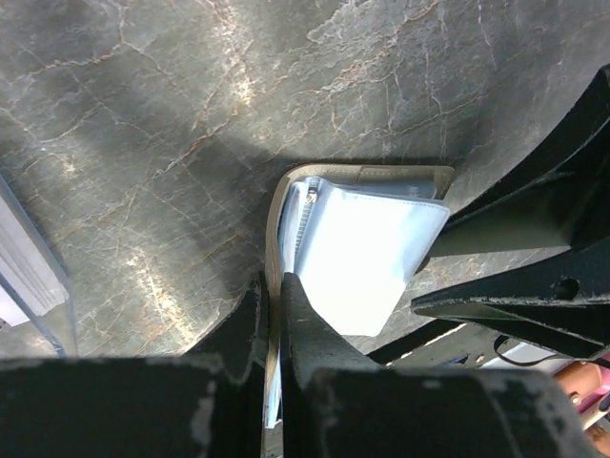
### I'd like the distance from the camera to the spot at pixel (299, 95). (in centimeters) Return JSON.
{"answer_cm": 15.6}

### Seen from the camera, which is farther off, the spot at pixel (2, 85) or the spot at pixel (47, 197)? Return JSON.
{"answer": "spot at pixel (47, 197)"}

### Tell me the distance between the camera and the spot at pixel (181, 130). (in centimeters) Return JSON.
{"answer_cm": 14.3}

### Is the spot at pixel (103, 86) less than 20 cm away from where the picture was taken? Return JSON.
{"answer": true}

